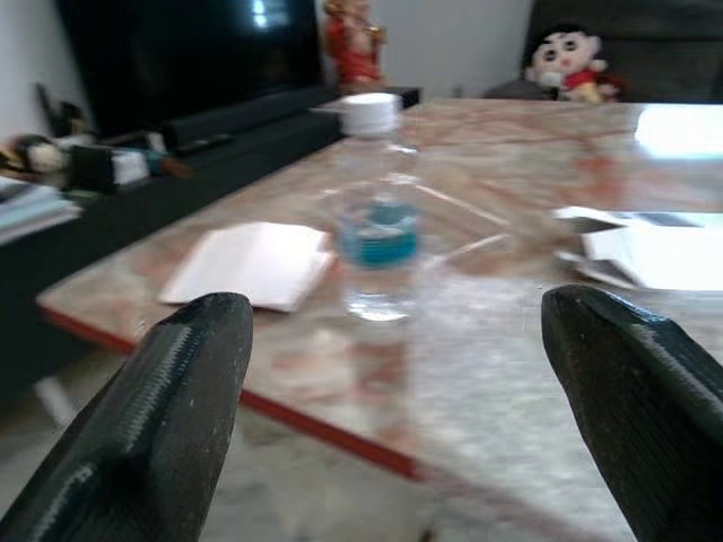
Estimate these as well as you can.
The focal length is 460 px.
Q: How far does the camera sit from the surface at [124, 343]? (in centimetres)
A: 31.2 centimetres.
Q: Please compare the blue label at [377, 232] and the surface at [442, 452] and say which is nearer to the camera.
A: The surface at [442, 452].
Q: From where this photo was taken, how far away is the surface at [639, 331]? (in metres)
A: 0.072 metres.
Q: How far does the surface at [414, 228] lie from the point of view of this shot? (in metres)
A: 0.275 metres.
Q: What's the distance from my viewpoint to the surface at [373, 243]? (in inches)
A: 10.7 inches.
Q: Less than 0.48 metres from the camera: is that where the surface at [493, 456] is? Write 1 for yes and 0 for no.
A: 1
